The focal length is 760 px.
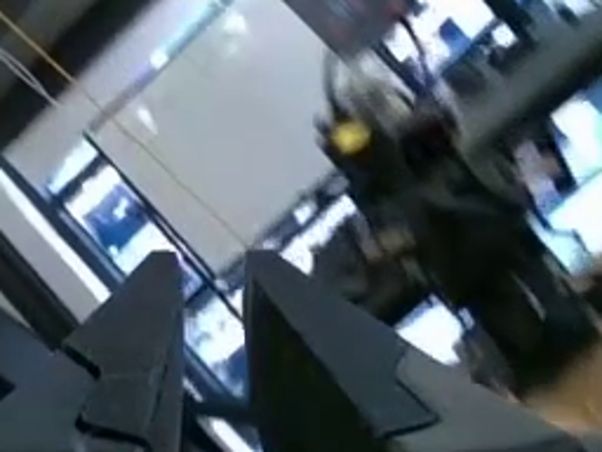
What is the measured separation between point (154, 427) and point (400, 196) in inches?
24.80

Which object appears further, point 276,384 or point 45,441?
point 276,384

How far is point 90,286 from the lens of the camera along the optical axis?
3.59 metres

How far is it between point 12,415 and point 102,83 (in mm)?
3649

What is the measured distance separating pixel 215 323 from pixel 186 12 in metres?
1.47

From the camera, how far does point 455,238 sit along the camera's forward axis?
68.2 centimetres

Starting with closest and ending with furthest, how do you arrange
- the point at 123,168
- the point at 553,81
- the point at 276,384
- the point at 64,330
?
the point at 276,384
the point at 64,330
the point at 553,81
the point at 123,168

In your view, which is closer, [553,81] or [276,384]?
[276,384]

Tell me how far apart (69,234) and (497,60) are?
8.729 ft

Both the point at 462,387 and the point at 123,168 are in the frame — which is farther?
the point at 123,168

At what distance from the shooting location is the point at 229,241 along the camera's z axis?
11.869 ft

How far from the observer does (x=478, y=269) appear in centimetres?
79.2

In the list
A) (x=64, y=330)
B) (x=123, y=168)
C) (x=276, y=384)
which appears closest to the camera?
(x=276, y=384)

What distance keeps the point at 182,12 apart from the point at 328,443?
356.4cm

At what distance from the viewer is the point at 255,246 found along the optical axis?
3629 millimetres

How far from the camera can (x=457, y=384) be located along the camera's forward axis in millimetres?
73

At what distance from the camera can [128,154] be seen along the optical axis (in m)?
3.56

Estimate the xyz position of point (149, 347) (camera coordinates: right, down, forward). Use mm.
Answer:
(-15, 12, 74)

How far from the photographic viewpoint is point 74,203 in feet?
11.90

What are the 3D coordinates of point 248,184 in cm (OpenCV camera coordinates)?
(-25.6, -19.2, 357.2)

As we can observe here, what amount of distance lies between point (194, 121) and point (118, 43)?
20.44 inches

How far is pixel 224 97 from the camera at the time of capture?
11.498ft

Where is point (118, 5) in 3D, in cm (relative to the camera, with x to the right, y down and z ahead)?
(-85.6, -103.7, 345.0)
